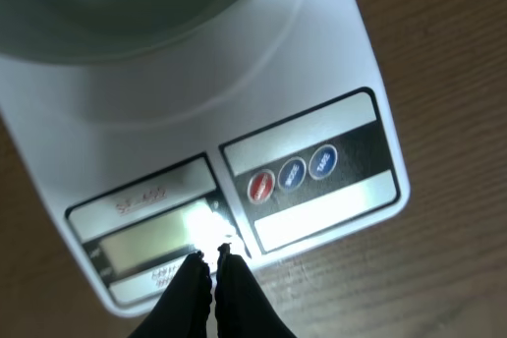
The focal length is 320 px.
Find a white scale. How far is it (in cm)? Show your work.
Location: (204, 144)
Edge pixels: (34, 183), (377, 64)
Size in the image = sqrt((377 - 34)^2 + (183 - 64)^2) = 363 px
Physical size ≈ 15.0 cm
Distance = focal length * physical size / size in the image = 320 * 15.0 / 363 = 13.2 cm
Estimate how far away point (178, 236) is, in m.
0.141
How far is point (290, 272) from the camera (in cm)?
16.2
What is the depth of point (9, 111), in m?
0.129
